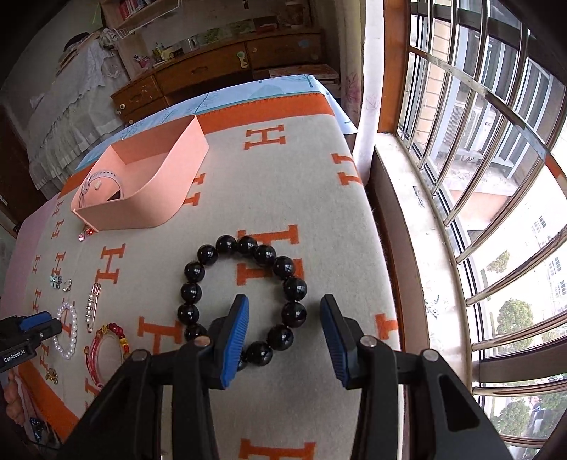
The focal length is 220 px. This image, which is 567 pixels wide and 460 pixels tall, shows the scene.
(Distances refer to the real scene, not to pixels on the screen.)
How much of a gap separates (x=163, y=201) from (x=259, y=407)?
6.96 inches

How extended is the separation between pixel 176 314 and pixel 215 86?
116.0cm

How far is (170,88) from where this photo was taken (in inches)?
31.13

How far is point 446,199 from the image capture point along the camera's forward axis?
1.728 feet

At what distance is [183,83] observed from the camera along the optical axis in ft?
2.549

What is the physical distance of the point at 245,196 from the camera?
181 millimetres

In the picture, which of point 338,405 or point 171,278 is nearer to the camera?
point 338,405

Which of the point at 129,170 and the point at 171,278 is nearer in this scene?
the point at 171,278

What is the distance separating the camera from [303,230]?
156 mm

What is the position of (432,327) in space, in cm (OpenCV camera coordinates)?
(35.1, 19.7, 39.7)

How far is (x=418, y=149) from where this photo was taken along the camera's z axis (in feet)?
2.095

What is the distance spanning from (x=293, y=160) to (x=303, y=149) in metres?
0.020

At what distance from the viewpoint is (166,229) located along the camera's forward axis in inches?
7.02

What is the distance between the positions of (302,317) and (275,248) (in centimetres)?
5.5

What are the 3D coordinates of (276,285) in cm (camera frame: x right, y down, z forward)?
(-0.5, 2.7, 13.9)

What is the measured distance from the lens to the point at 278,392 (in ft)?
0.344

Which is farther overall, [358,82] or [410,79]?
[410,79]

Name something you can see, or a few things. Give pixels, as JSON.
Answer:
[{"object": "black bead bracelet", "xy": [245, 294]}]
